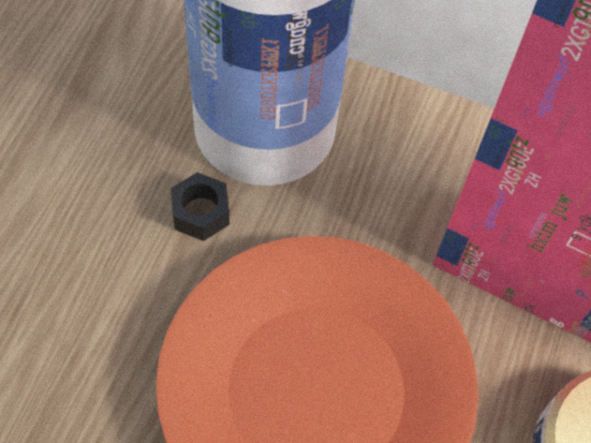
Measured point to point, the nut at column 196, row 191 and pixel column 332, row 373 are thirteen centimetres apart.
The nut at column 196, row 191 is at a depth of fifty-seven centimetres.
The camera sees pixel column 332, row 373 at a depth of fifty-two centimetres.
